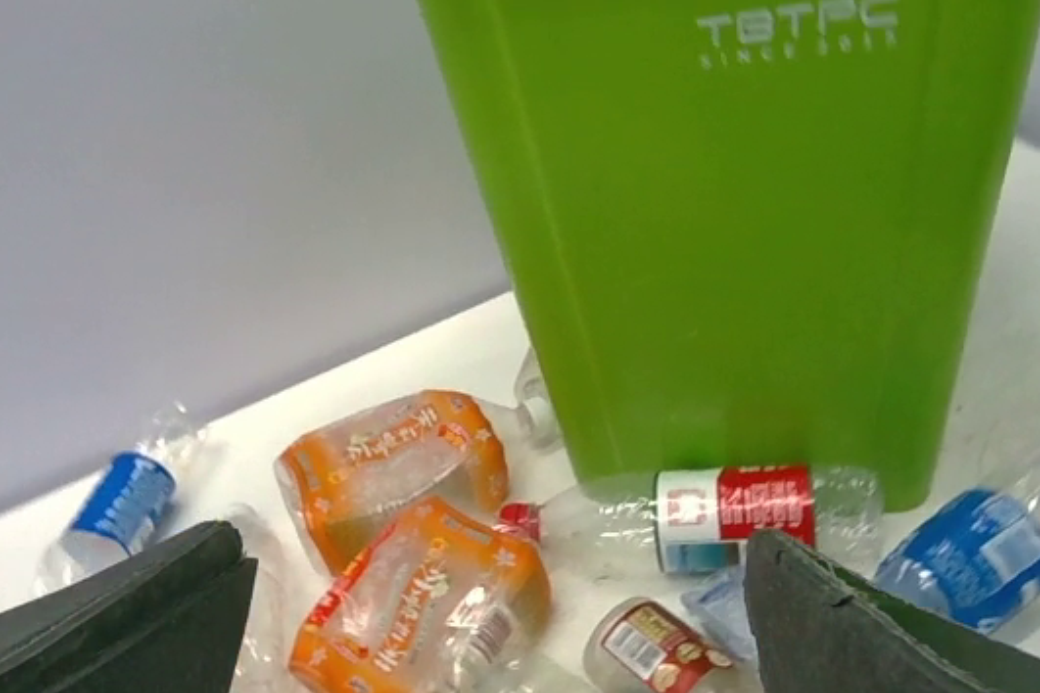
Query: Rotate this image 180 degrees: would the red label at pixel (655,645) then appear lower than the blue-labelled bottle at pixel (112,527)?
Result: No
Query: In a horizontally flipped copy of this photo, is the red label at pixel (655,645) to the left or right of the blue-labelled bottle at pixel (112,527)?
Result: Left
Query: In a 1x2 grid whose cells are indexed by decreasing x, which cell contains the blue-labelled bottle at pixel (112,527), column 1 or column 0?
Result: Column 1
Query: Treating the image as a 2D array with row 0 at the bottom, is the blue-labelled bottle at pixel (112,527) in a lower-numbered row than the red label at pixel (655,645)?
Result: No
